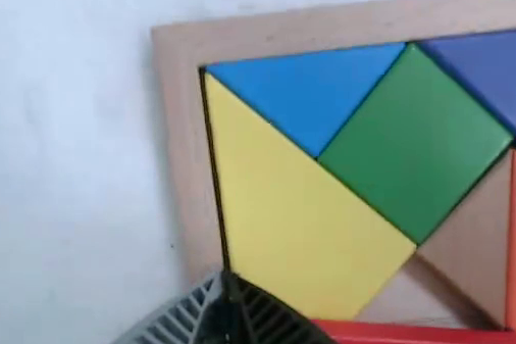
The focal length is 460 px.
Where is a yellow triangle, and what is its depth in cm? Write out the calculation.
Position in the image: (305, 240)
Opposite edges: (229, 259), (313, 159)
Span in the image = √((313 − 229)² + (259 − 159)²) = 131 px
Real span ≈ 3.3 cm
Distance = focal length × real span ÷ span in the image = 460 × 3.3 ÷ 131 = 11.6 cm
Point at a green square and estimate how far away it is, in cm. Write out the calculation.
Position in the image: (420, 141)
Opposite edges: (369, 202), (462, 90)
Span in the image = √((462 − 369)² + (202 − 90)²) = 146 px
Real span ≈ 3.3 cm
Distance = focal length × real span ÷ span in the image = 460 × 3.3 ÷ 146 = 10.4 cm
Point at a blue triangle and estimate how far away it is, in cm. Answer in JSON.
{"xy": [307, 93], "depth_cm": 10.8}
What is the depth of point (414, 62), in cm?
10.6
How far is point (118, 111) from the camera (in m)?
0.114
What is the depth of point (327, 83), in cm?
10.8
